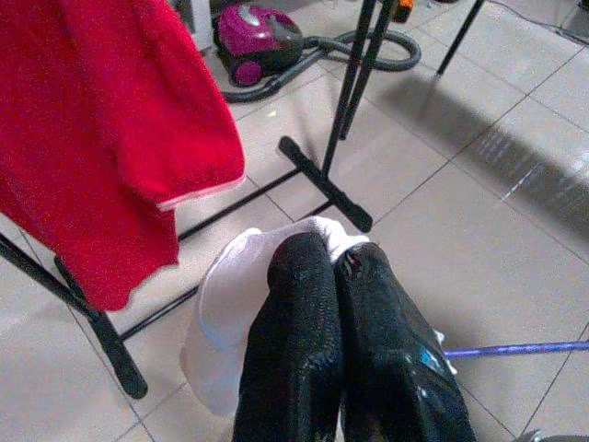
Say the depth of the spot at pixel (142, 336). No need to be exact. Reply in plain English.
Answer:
From the look of it, the spot at pixel (142, 336) is 79 centimeters from the camera.
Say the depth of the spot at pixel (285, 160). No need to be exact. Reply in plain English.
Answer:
From the look of it, the spot at pixel (285, 160) is 108 centimeters from the camera.
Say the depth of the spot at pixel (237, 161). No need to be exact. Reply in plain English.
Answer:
From the look of it, the spot at pixel (237, 161) is 40 centimeters from the camera.
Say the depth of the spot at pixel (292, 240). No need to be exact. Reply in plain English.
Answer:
From the look of it, the spot at pixel (292, 240) is 9 centimeters from the camera.
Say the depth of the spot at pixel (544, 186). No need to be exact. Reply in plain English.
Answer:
From the look of it, the spot at pixel (544, 186) is 117 centimeters from the camera.
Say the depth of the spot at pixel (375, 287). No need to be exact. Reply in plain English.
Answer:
From the look of it, the spot at pixel (375, 287) is 7 centimeters from the camera.
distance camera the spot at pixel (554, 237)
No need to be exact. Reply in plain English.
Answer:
The range from the camera to the spot at pixel (554, 237) is 106 centimeters.
